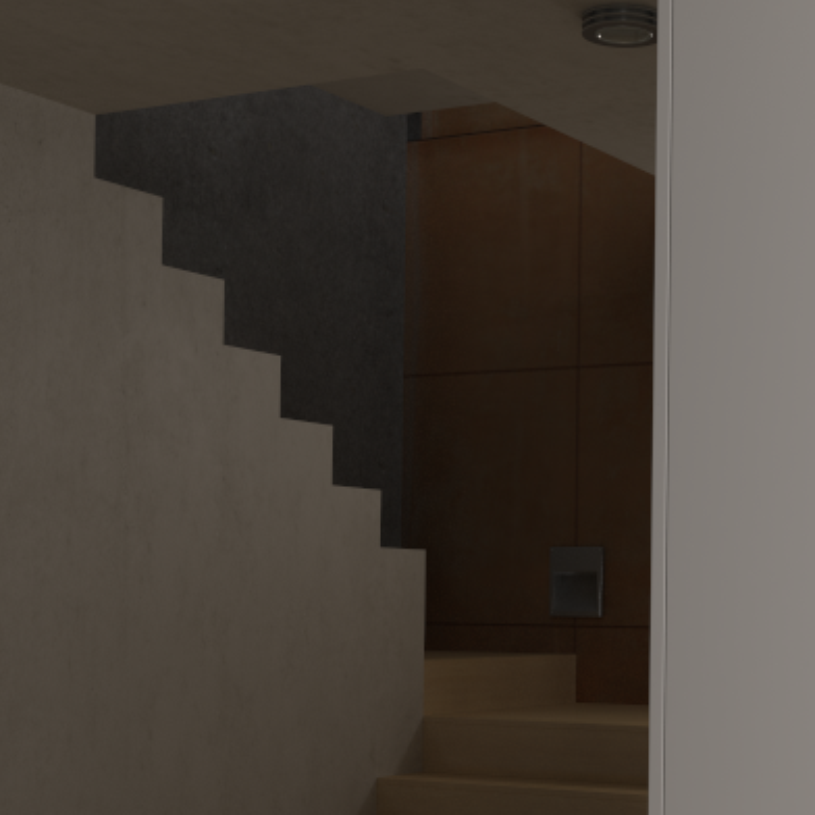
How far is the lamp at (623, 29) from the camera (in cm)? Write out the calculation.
Edges: (581, 26), (656, 26)
Physical size ≈ 15.7 cm
Size in pixels = 656 − 581 = 75 px
Focal length ≈ 1840 px
Depth = focal length × physical size ÷ size in pixels = 1840 × 15.7 ÷ 75 = 385.2 cm
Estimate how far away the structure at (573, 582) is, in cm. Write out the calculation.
Edges: (576, 546), (576, 618)
Physical size ≈ 26.9 cm
Size in pixels = 618 − 546 = 72 px
Depth = focal length × physical size ÷ size in pixels = 1840 × 26.9 ÷ 72 = 687.4 cm
